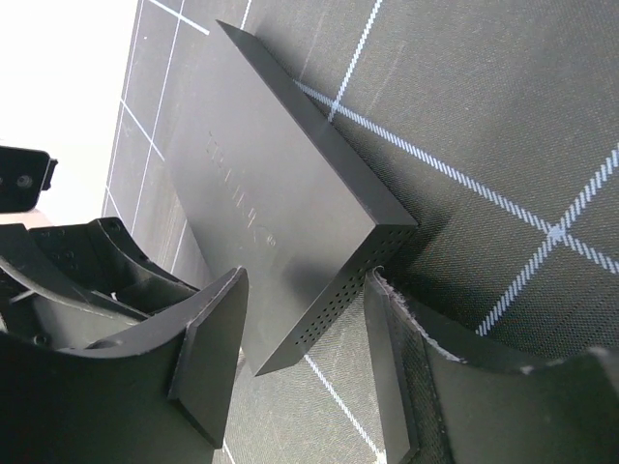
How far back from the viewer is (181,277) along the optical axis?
293mm

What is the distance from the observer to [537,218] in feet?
0.354

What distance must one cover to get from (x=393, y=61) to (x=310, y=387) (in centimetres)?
14.8

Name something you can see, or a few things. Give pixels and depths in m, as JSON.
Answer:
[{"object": "switch", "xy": [272, 203], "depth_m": 0.160}]

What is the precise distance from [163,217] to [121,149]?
14.8 centimetres

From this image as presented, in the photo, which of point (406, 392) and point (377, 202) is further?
point (377, 202)

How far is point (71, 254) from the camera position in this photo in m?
0.228

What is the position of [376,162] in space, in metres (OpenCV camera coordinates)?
(0.026, -0.027, 0.151)

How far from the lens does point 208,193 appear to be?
20.3 centimetres

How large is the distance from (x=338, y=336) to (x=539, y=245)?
0.297 ft

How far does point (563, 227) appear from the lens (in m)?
0.103

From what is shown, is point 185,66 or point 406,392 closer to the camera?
point 406,392

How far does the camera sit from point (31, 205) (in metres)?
0.235

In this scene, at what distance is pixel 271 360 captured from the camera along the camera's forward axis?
0.164 meters

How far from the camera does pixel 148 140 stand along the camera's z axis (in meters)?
0.348

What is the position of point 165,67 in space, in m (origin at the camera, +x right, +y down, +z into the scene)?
(-0.123, -0.139, 0.318)

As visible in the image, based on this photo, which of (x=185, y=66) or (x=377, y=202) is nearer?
(x=377, y=202)

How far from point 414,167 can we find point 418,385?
84mm
